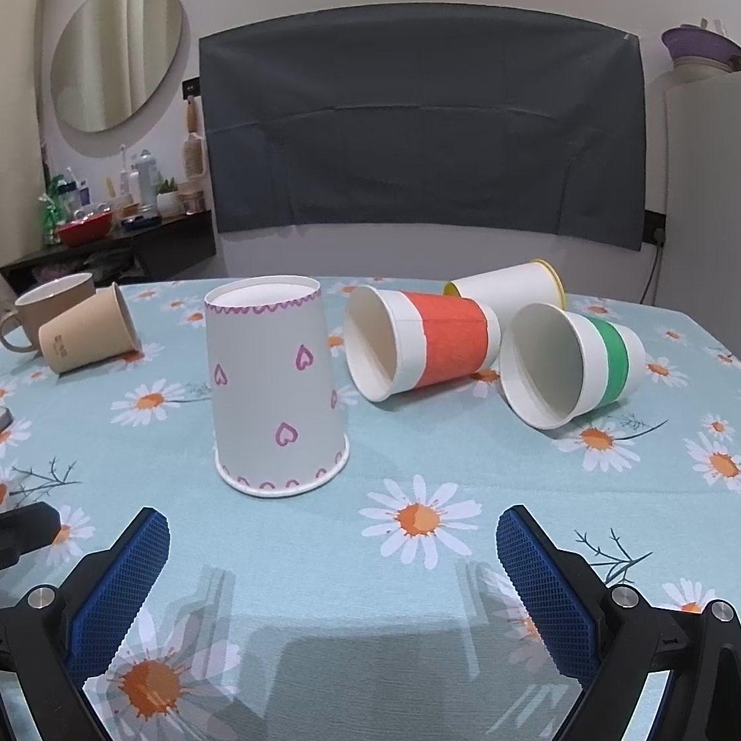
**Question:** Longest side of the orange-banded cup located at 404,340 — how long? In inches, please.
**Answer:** About 4.2 inches

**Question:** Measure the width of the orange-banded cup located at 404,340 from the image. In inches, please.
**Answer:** About 2.4 inches

